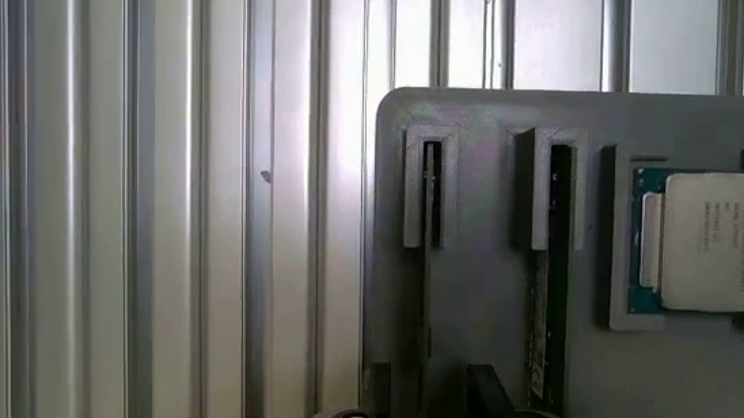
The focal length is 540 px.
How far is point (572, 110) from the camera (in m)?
0.173
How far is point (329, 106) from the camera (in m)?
0.182
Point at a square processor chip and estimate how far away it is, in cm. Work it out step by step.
Location: (714, 234)
Edge pixels: (714, 312), (717, 173)
Apparent size = √((717 - 714)² + (312 - 173)²) = 139 px
True size ≈ 4.3 cm
Distance = focal length × true size / apparent size = 540 × 4.3 / 139 = 16.7 cm
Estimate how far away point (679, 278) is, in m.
0.161
